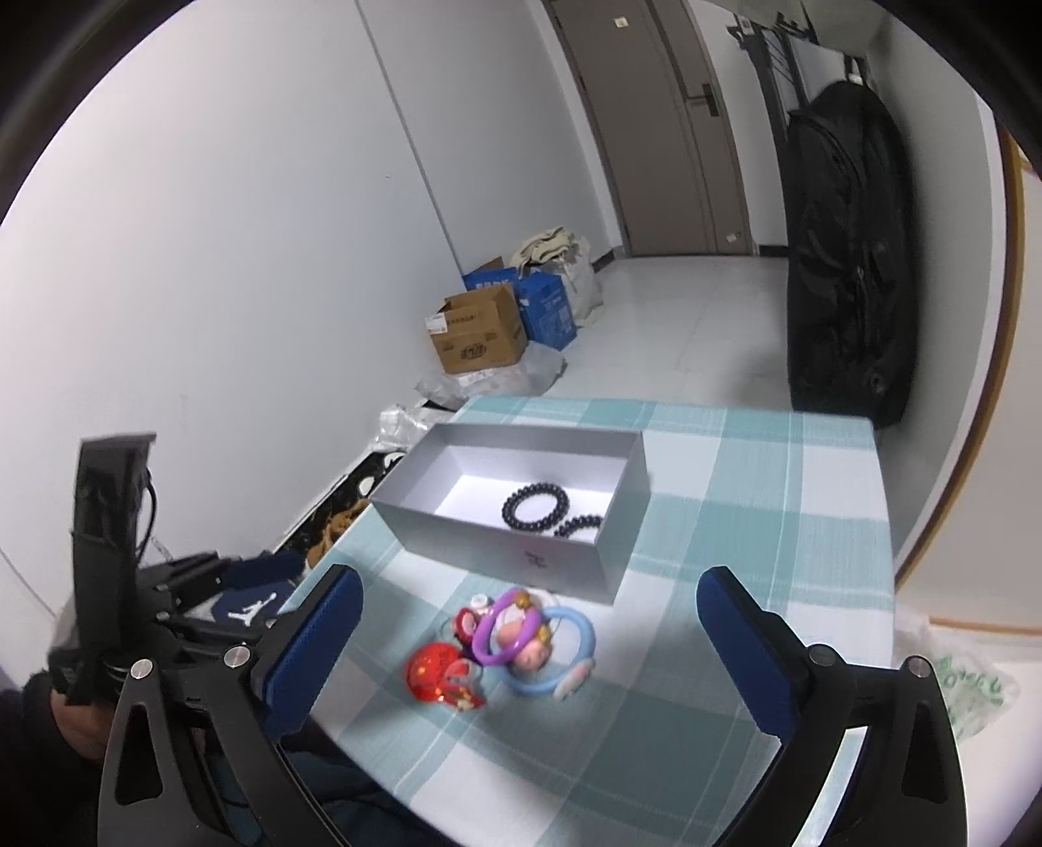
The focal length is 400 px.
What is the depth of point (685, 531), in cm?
25.9
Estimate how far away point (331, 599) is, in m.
0.08
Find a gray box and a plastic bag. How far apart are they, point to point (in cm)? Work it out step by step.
Gray box: at (443, 498), depth ≈ 36.1 cm
Plastic bag: at (540, 365), depth ≈ 128.9 cm
Difference across the image ≈ 34.2 cm
Depth difference = 128.9 − 36.1 = 92.8 cm
Distance = √(difference across the image² + depth difference²) = √(34.2² + 92.8²) = 98.9 cm
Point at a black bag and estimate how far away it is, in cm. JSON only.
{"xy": [866, 345], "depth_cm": 30.7}
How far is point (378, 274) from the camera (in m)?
1.12
